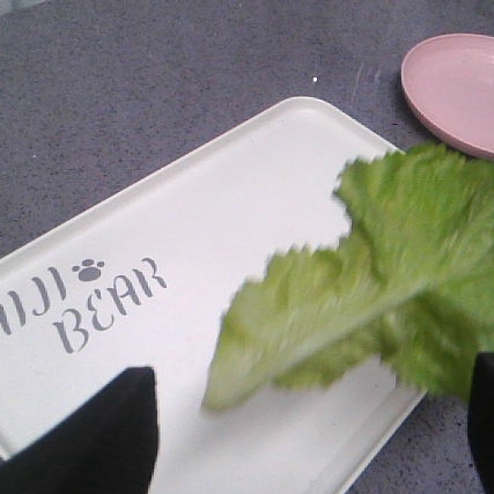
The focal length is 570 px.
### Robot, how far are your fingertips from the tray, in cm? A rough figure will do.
~34 centimetres

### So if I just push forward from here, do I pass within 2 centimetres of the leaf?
no

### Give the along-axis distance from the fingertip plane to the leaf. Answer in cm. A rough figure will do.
~9 centimetres

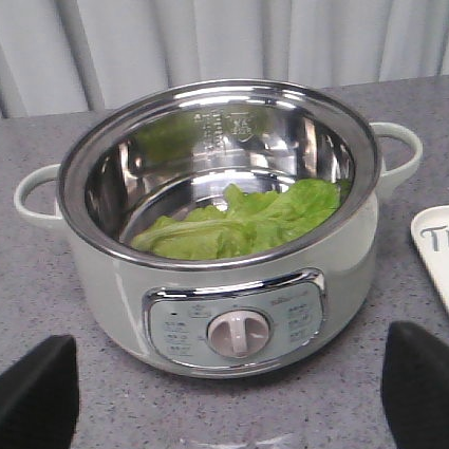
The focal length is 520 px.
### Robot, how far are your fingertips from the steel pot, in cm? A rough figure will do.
~23 centimetres

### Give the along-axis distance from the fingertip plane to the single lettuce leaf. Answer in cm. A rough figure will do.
~30 centimetres

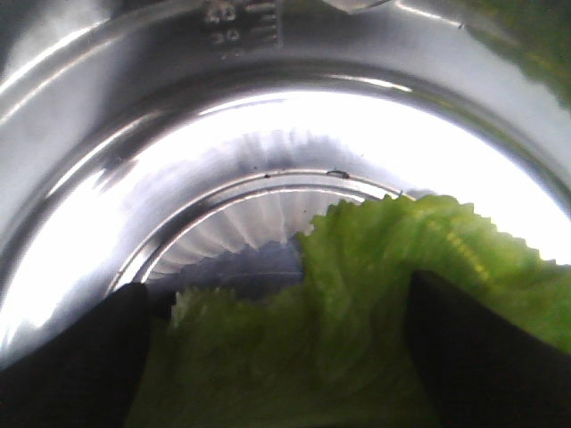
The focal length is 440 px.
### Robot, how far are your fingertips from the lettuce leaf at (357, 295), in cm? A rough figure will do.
~2 centimetres

